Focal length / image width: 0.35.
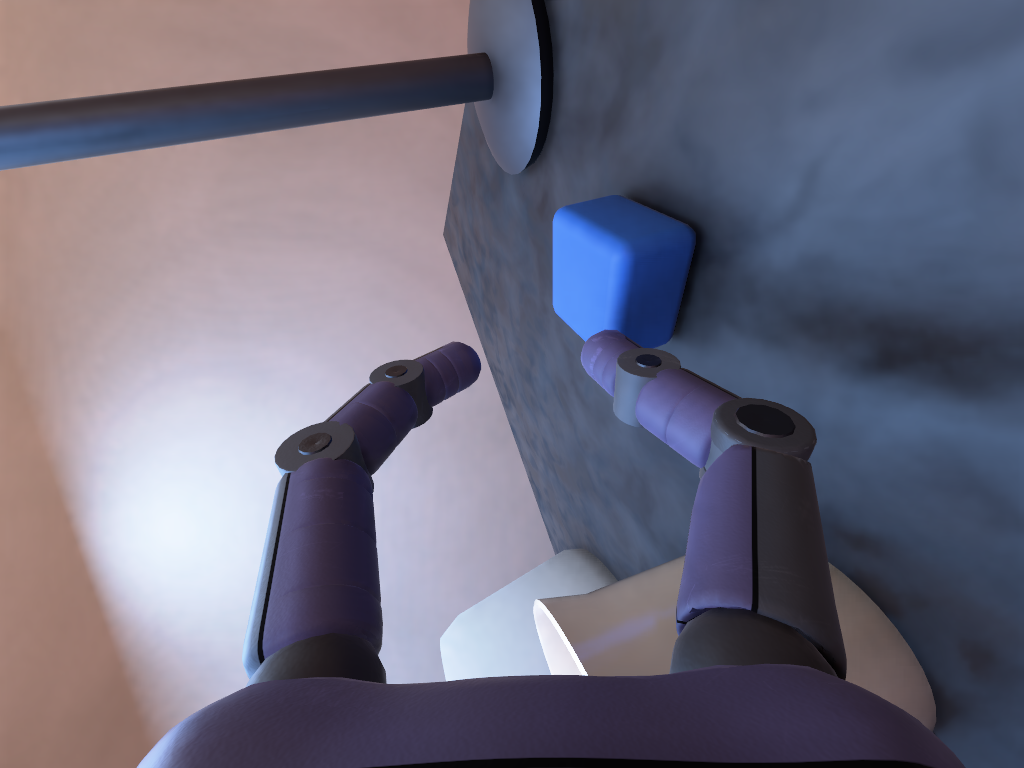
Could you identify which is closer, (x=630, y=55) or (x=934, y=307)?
(x=934, y=307)

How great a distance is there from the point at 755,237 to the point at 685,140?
0.04 m

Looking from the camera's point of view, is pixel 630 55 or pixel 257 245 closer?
pixel 630 55

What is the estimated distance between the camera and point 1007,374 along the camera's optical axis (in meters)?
0.08

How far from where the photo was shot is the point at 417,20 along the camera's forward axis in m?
0.83

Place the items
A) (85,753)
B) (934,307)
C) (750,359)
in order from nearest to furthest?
1. (934,307)
2. (750,359)
3. (85,753)

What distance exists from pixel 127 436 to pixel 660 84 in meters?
0.88

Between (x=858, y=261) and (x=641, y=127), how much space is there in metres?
0.09

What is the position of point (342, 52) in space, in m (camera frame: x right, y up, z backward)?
(-0.340, 0.665, -0.790)

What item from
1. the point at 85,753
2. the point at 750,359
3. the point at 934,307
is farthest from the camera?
the point at 85,753

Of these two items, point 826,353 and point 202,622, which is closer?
point 826,353

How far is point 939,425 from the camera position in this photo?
0.298ft

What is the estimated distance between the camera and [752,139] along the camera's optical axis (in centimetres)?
10.9

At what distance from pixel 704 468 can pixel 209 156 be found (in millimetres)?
964

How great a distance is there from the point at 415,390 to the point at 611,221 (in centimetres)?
9.0

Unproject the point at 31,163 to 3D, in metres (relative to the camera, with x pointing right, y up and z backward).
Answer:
(-0.195, 0.089, -0.160)

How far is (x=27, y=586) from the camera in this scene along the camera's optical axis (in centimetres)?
60.5

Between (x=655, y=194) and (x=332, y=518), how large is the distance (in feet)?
0.49

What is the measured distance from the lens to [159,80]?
0.71 metres

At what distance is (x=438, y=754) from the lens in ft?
0.11

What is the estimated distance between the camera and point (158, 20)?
0.71 metres

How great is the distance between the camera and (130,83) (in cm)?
69.4

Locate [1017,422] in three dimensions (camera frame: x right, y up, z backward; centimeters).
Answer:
(10.1, -0.8, -7.9)
